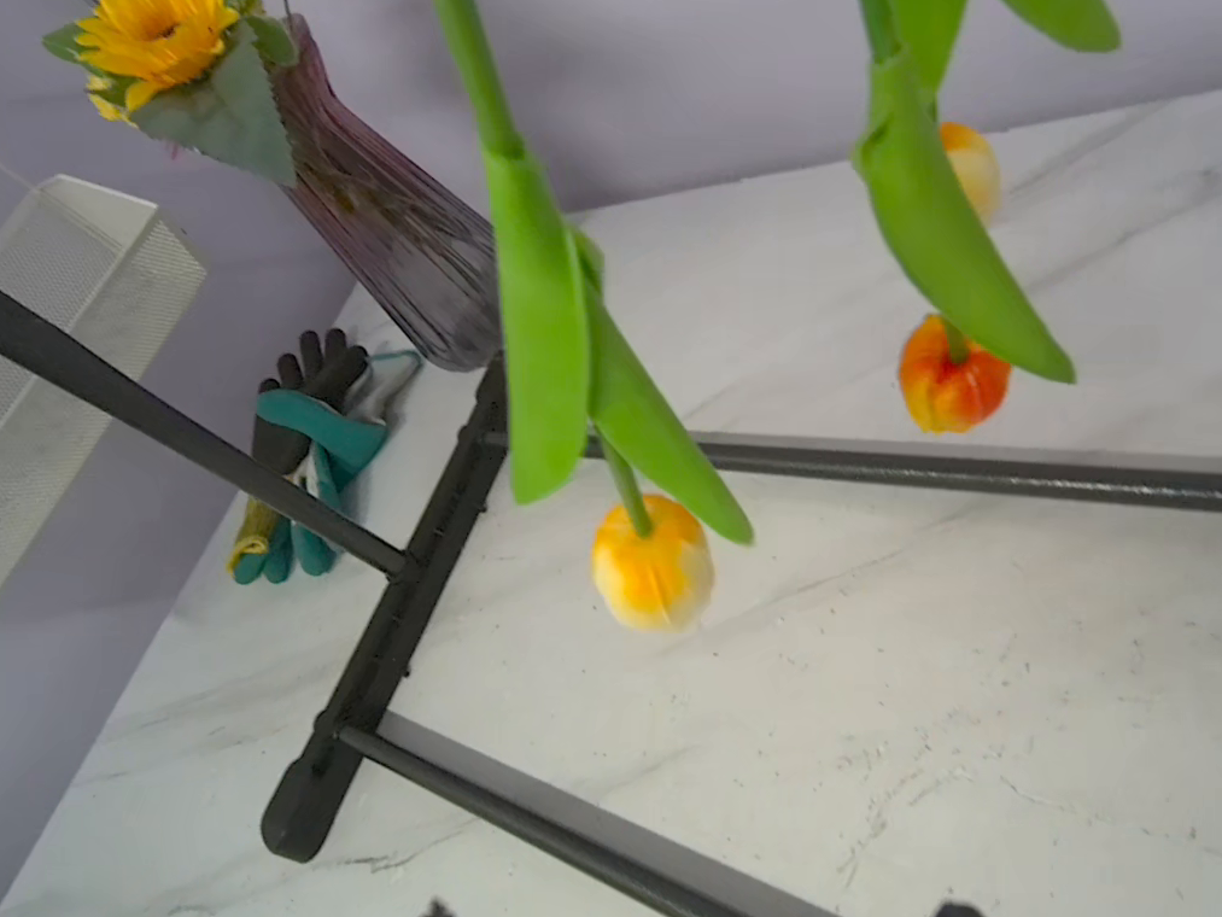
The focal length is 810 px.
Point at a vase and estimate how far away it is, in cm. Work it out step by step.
Location: (391, 218)
Edge pixels: (327, 243), (416, 165)
Size in pixels = √((416 - 327)² + (243 - 165)²) = 118 px
Actual size ≈ 7.4 cm
Depth = focal length · actual size / size in pixels = 810 · 7.4 / 118 = 50.8 cm
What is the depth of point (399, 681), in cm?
48.3
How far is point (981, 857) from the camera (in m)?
0.281
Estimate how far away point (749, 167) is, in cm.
56.1
